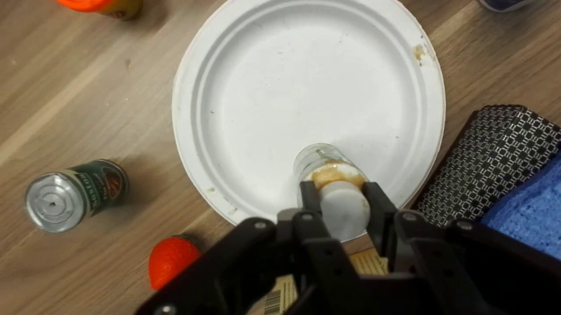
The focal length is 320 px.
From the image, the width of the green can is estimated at 3.8 centimeters.
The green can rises 6.5 centimeters from the work surface.
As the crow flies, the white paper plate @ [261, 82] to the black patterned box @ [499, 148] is 18.2 centimeters.
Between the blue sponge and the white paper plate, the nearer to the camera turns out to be the blue sponge.
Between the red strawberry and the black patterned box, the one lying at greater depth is the red strawberry.
